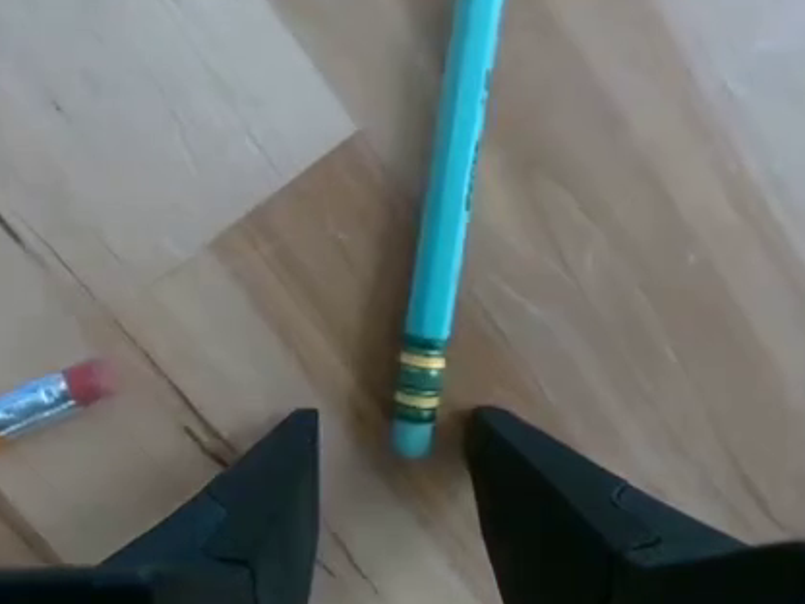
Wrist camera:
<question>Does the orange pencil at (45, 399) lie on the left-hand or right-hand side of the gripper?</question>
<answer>left</answer>
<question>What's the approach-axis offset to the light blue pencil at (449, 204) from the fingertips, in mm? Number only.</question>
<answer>6</answer>
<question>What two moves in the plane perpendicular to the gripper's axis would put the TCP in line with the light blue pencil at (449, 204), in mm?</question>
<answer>8 right / 39 up</answer>
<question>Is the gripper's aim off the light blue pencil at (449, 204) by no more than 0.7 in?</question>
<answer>nope</answer>
